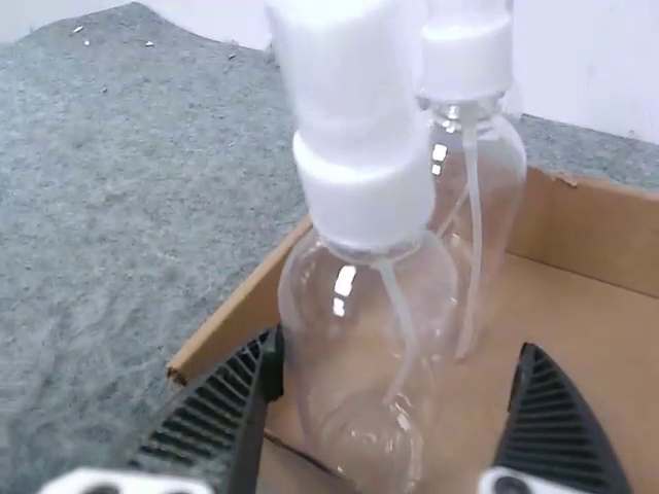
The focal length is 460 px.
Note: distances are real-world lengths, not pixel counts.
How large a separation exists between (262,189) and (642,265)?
201mm

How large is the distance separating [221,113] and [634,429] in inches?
12.71

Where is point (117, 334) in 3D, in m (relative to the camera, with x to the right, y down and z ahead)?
(-0.099, 0.039, 0.210)

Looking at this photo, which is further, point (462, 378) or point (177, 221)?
point (177, 221)

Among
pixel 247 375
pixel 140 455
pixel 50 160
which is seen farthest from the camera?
pixel 50 160

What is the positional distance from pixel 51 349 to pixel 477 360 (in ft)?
0.601

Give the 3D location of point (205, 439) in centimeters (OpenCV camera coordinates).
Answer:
(-2.5, 3.6, 8.7)

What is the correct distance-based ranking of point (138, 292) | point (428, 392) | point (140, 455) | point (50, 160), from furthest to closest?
1. point (50, 160)
2. point (138, 292)
3. point (428, 392)
4. point (140, 455)

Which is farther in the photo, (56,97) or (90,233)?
(56,97)

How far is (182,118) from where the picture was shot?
0.356 meters

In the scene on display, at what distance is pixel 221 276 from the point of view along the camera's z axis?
23.3 centimetres

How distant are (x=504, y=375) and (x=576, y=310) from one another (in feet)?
0.159

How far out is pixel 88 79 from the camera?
417mm

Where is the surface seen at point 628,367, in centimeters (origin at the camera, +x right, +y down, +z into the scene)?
(11.3, 4.7, 18.1)

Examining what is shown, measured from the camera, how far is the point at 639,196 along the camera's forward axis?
0.189 meters

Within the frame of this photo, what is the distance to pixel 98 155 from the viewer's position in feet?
1.057

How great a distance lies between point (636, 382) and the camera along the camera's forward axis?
17.6 centimetres

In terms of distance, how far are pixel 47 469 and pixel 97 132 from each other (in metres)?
0.256

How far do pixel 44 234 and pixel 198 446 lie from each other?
23.1cm

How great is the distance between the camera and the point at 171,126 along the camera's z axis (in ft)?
1.144

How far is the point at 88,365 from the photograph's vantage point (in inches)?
7.85

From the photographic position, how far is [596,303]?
20.3 centimetres

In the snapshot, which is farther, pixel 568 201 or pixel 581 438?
pixel 568 201
